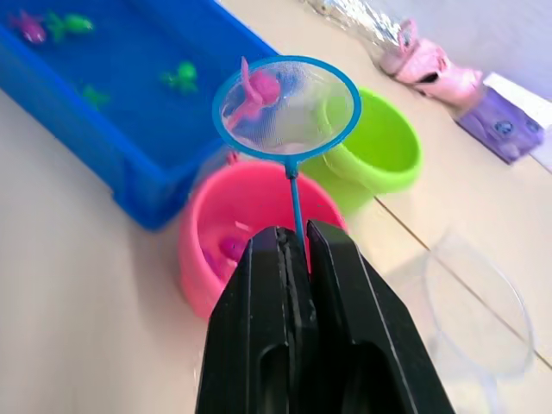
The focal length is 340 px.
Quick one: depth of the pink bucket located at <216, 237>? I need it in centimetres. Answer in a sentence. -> The pink bucket located at <216, 237> is at a depth of 25.1 cm.
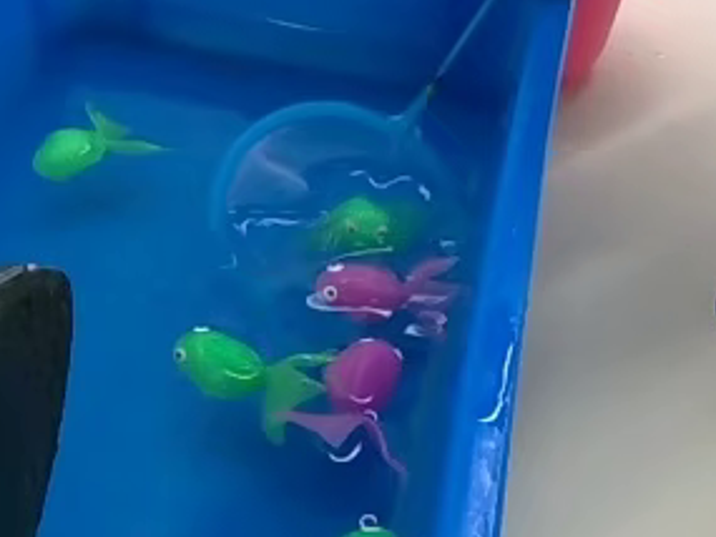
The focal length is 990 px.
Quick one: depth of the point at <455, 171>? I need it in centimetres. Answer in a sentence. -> The point at <455, 171> is at a depth of 30.6 cm.
